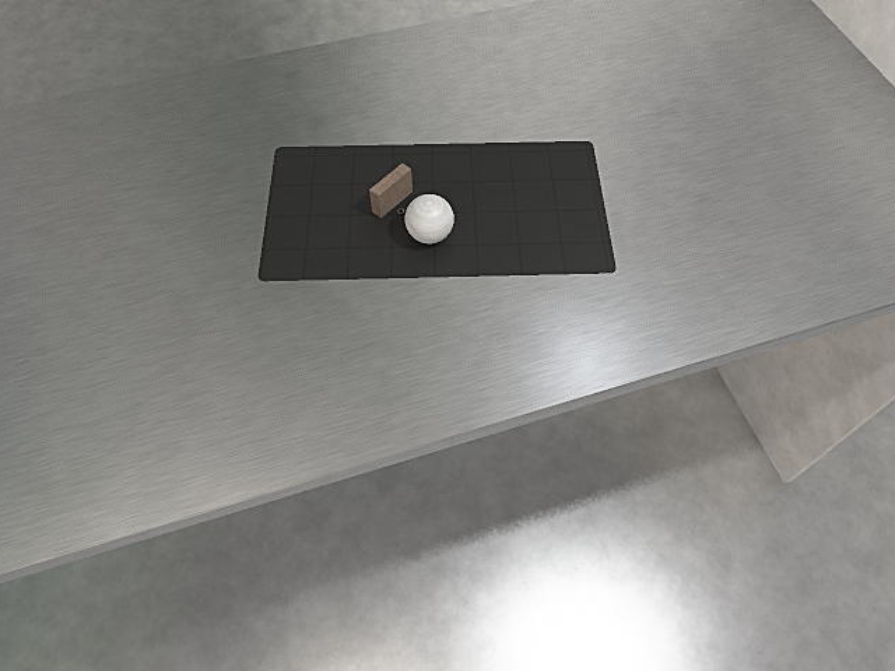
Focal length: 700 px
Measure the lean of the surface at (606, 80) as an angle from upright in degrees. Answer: 90
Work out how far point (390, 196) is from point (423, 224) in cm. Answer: 9.0
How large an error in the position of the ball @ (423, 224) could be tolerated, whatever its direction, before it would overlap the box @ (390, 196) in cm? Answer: 3.9
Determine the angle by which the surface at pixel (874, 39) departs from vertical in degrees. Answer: 0
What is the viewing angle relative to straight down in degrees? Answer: 31
